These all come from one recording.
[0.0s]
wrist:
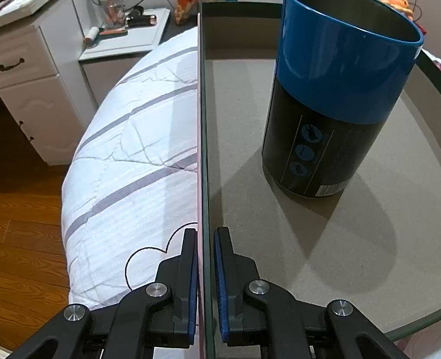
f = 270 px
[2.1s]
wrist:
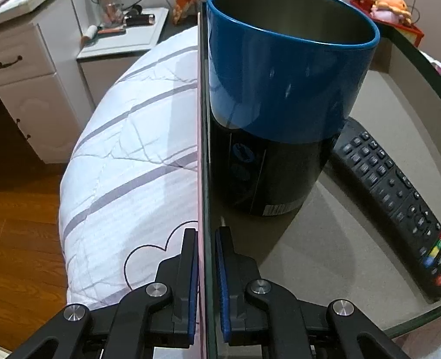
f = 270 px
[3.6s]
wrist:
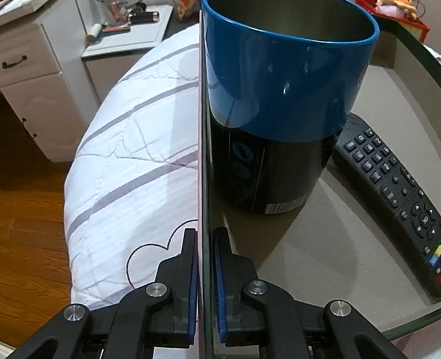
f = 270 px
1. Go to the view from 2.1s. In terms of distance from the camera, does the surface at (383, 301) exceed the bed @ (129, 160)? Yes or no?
No.
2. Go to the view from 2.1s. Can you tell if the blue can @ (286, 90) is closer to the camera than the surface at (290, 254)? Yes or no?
Yes.
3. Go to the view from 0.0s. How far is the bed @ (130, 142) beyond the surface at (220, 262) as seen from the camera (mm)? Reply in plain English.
Depth difference is 95 mm.
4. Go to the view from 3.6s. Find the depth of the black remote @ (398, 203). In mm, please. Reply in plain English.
Around 144 mm.
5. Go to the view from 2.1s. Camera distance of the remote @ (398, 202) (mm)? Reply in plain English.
It's roughly 148 mm from the lens.
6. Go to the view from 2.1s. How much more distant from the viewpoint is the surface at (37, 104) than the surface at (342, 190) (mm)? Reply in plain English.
577 mm more distance.
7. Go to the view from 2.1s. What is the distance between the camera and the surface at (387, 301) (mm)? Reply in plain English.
Close to 127 mm.
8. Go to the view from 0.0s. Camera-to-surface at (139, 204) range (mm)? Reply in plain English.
Roughly 163 mm.
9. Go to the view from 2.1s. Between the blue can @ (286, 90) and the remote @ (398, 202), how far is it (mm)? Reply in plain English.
Best guess: 123 mm.
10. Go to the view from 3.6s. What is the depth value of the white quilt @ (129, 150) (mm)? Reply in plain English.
Maybe 187 mm.
